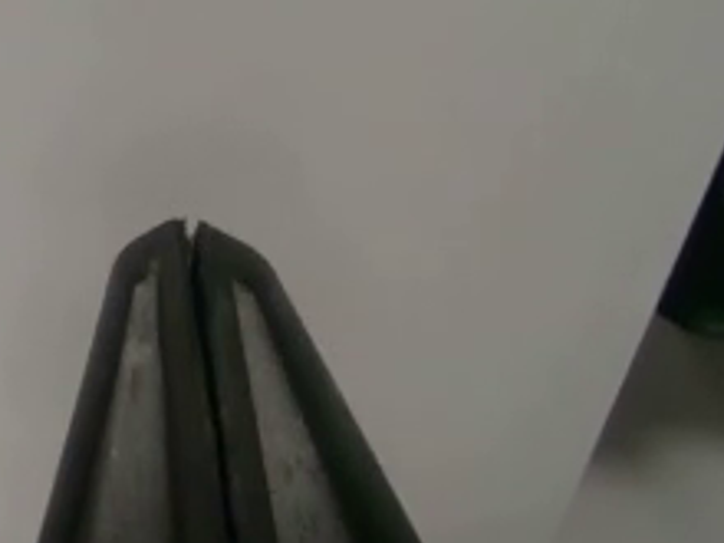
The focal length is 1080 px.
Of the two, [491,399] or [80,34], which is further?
[491,399]

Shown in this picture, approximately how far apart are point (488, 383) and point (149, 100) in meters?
0.189

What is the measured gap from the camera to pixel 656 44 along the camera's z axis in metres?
0.358

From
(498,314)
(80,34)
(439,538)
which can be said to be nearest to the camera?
(80,34)

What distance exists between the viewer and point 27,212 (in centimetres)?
31.8

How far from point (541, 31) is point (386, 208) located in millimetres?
71

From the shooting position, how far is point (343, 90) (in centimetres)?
33.1

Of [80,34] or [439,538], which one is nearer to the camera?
[80,34]

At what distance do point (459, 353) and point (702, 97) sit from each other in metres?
0.119

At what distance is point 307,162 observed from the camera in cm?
34.3

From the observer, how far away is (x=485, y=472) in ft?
1.543

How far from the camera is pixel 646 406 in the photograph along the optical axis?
2.674 feet

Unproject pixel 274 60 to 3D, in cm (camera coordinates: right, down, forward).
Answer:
(-2.7, -6.1, 31.7)

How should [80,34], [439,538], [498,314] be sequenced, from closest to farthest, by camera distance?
1. [80,34]
2. [498,314]
3. [439,538]

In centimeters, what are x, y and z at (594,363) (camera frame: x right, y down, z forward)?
(8.5, 3.6, 44.5)

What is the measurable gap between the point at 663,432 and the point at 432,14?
1.769 feet

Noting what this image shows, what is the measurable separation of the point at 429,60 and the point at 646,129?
8.5cm

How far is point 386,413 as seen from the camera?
426 mm

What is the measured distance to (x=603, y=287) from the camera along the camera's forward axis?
420 mm

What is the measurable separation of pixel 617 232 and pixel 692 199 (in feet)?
0.089

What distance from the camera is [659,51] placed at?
14.20 inches

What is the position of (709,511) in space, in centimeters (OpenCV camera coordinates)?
(21.5, 15.5, 75.4)

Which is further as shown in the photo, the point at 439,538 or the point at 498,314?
the point at 439,538
